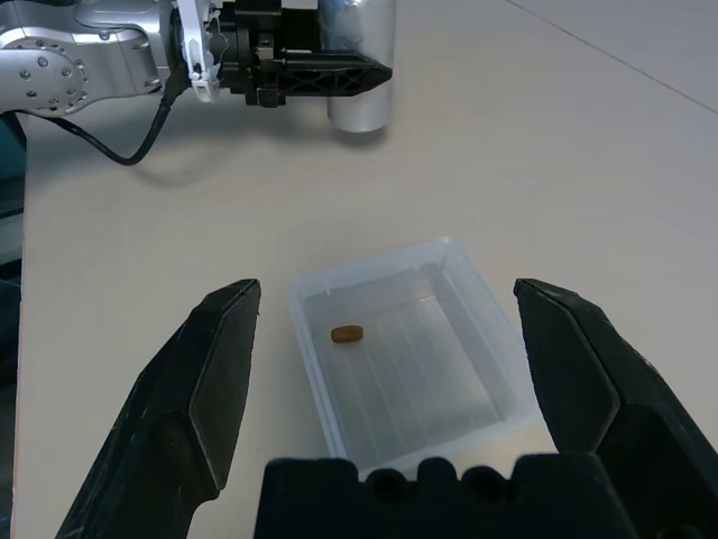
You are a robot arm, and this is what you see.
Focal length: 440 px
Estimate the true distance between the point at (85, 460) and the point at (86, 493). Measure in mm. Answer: 189 millimetres
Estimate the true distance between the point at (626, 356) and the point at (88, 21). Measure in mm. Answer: 328 millimetres
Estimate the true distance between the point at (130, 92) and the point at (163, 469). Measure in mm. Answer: 293 millimetres
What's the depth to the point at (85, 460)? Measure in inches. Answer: 8.5 inches
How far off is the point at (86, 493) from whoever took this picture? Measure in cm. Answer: 6.3 centimetres
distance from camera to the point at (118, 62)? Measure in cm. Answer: 27.6 centimetres
